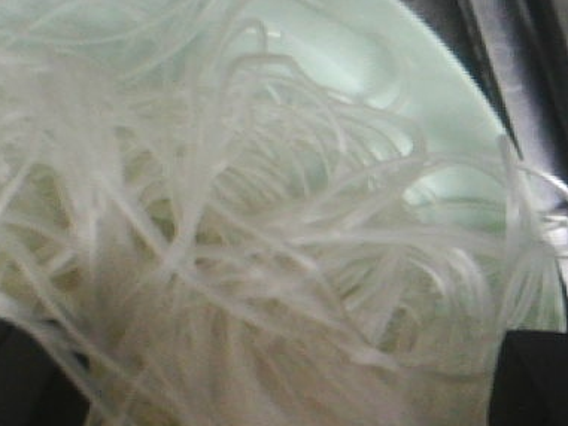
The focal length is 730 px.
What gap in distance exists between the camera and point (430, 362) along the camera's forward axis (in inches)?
5.08

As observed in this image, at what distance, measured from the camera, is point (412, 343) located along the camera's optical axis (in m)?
0.132

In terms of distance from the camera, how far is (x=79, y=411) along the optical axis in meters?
0.104

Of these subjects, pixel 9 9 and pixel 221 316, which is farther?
pixel 9 9

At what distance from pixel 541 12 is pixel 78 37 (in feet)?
0.302

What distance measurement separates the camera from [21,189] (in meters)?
0.123

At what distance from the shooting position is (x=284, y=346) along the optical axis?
0.117 m

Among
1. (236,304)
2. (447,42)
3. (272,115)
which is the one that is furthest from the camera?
(447,42)

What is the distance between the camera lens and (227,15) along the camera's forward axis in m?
0.151

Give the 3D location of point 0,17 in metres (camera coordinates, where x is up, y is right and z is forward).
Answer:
(0.038, -0.055, 0.144)

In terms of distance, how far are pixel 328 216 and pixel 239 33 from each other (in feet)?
0.148

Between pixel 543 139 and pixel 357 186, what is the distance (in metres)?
0.048

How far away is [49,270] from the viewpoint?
0.376 feet

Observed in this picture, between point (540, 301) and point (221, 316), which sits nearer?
point (221, 316)

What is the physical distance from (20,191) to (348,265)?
58mm

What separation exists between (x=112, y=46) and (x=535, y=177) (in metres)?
0.093

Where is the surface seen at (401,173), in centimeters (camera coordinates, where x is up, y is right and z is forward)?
(0.8, 2.4, 14.9)

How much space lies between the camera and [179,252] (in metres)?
0.117

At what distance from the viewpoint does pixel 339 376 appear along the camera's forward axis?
117mm

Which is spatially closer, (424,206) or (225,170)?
(225,170)

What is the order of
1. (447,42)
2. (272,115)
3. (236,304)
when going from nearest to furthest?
(236,304) < (272,115) < (447,42)

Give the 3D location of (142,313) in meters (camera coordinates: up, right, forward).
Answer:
(-0.016, -0.022, 0.113)
